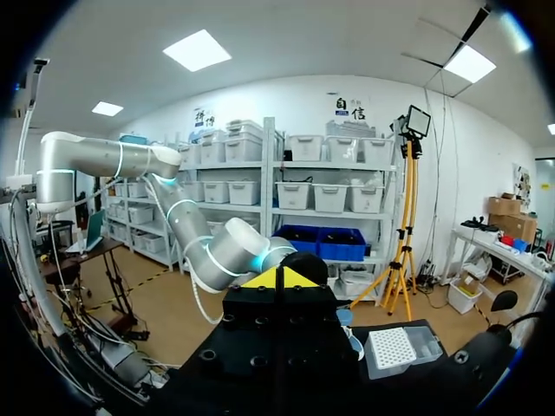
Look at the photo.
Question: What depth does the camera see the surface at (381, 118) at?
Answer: About 5.9 feet.

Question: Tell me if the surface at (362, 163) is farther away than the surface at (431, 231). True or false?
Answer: False.

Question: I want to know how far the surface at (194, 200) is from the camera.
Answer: About 6.3 feet.

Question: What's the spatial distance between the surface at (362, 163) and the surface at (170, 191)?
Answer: About 4.6 feet.

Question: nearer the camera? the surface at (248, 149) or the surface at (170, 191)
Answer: The surface at (170, 191).

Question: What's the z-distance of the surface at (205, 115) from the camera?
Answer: About 7.6 feet.

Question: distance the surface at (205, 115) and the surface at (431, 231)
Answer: About 11.5 feet.

